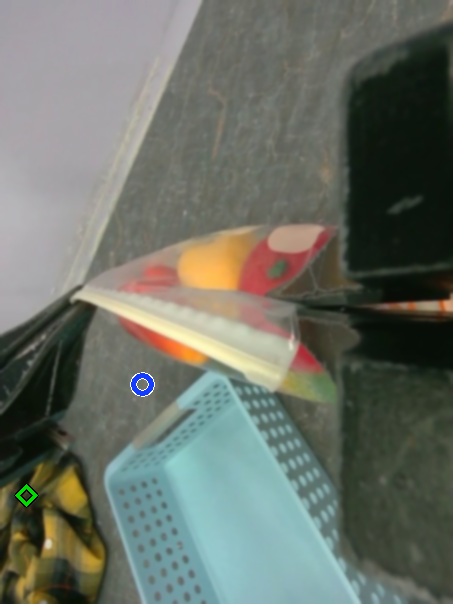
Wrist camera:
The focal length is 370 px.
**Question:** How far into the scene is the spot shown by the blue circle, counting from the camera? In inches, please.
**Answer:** 20.0 inches.

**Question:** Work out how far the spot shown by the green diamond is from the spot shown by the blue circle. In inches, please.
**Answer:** 10.1 inches.

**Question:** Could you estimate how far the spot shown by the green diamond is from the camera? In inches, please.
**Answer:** 21.4 inches.

